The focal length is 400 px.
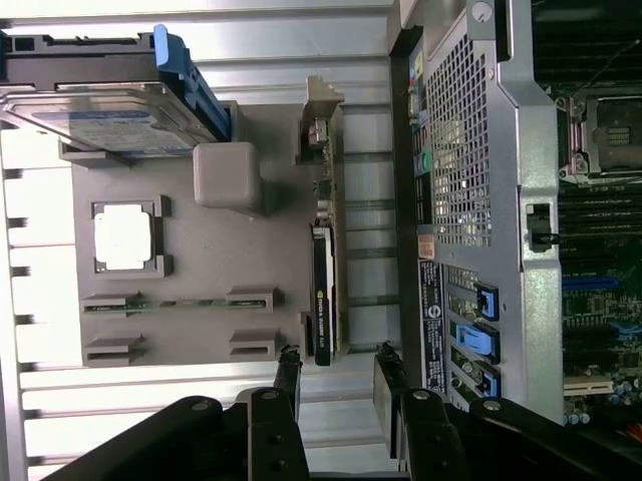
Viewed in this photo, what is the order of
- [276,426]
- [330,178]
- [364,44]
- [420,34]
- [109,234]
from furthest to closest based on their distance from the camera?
[364,44] > [109,234] > [420,34] > [330,178] > [276,426]

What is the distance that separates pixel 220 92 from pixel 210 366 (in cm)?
22.6

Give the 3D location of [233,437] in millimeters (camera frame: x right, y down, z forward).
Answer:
(-21, 46, 95)

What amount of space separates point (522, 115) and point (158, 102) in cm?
16.3

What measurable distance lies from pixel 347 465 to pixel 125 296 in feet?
0.755

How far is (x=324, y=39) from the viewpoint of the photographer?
32.2 centimetres

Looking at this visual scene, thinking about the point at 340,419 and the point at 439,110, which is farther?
the point at 340,419

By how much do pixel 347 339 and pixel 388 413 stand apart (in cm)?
21.8

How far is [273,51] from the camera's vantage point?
321 mm

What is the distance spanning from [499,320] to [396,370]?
7.7 centimetres

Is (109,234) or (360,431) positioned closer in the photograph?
(109,234)

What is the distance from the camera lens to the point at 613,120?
308mm

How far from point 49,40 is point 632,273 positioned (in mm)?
412

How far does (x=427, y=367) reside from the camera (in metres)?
0.315

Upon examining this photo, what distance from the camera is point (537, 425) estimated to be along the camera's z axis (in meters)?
0.091

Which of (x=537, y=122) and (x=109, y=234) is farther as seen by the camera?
(x=109, y=234)

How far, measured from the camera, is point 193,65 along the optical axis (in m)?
0.188

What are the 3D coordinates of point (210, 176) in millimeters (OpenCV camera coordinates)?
(-50, -31, 179)

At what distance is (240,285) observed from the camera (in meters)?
0.321

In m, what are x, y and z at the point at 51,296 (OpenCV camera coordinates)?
(-0.222, 0.042, 0.323)

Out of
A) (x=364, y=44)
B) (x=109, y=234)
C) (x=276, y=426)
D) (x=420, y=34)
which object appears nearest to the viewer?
(x=276, y=426)

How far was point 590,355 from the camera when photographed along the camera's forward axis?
31.6 centimetres

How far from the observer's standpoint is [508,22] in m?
0.174
